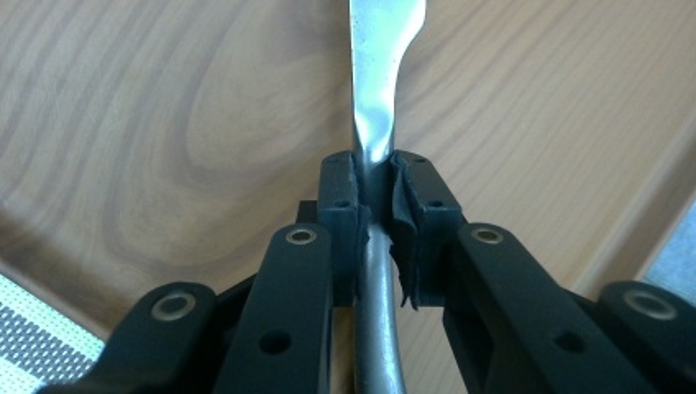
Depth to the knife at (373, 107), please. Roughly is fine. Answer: 10 cm
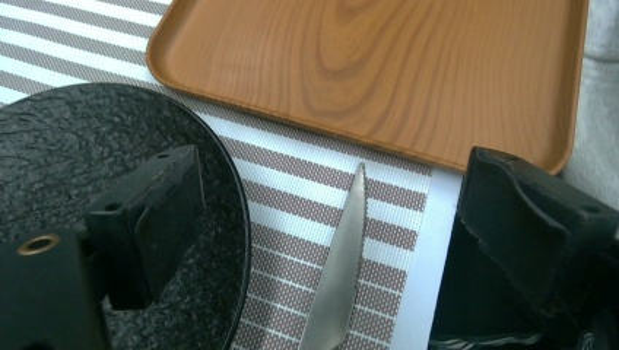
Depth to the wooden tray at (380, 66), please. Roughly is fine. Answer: 20 cm
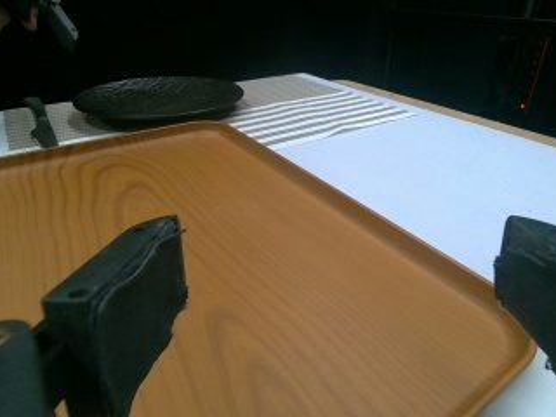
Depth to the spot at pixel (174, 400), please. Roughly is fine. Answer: 15 cm
